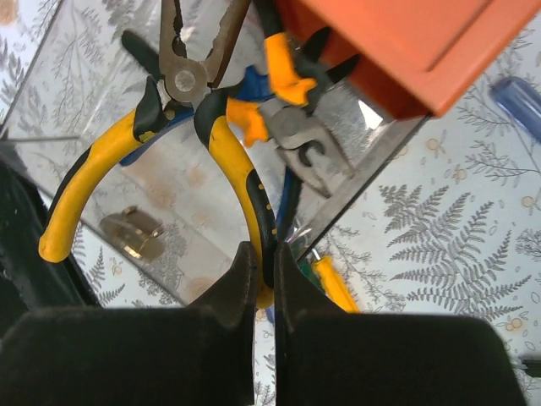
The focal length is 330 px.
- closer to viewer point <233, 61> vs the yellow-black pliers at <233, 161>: yellow-black pliers at <233, 161>
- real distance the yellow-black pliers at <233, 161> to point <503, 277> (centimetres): 26.5
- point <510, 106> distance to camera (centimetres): 24.3
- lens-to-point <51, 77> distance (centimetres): 29.8
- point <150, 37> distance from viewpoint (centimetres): 27.8
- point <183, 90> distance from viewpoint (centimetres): 13.7
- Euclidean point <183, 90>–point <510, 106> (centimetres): 24.0
